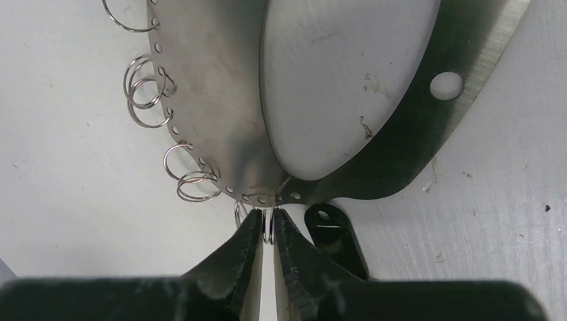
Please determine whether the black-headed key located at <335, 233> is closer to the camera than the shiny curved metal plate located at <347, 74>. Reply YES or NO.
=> NO
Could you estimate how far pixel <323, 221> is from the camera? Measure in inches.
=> around 6.0 inches
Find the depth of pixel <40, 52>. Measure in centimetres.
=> around 18.5 centimetres
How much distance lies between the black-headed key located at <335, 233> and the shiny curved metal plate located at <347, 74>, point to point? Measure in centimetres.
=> around 7.1 centimetres
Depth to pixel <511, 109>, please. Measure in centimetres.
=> around 10.1 centimetres
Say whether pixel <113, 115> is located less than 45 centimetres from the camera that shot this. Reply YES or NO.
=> YES
